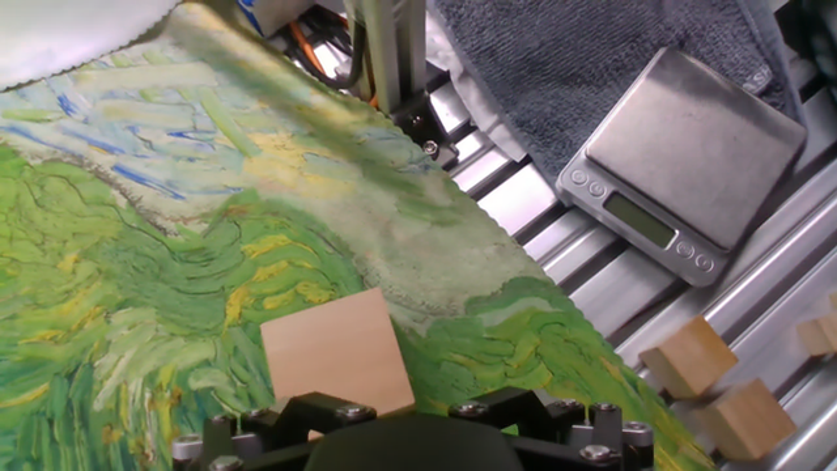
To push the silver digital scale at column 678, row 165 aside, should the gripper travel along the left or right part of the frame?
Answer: Right.
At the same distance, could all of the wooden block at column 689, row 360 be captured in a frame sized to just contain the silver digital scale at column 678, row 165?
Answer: Yes.
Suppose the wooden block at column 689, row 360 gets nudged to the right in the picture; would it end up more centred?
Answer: No.
